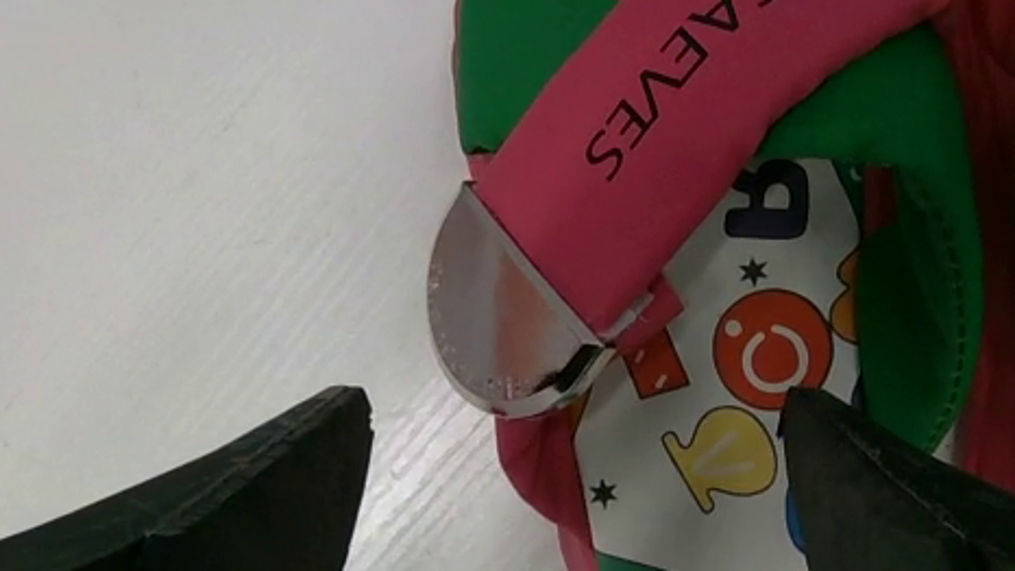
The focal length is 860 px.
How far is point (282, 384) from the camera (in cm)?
23.7
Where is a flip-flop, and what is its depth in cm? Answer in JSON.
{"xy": [680, 101], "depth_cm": 14.3}
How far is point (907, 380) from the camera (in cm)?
16.9
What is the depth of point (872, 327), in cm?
17.7
